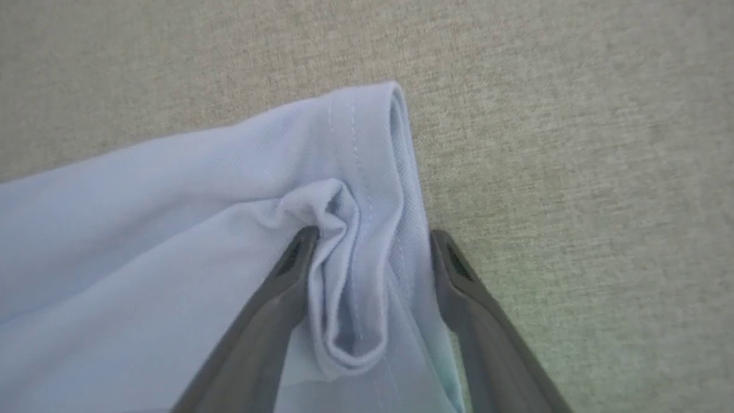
real distance the point at (392, 78) to the hem near (361, 172): 0.032 metres
distance camera to the hem near (361, 172): 0.092 metres
the point at (647, 69) camera range: 0.088 metres
closer one (the point at (672, 405), the point at (98, 392)): the point at (672, 405)
estimated 3D distance, the point at (98, 392) to the point at (647, 69): 0.209 metres
depth of the point at (314, 102): 0.095 metres
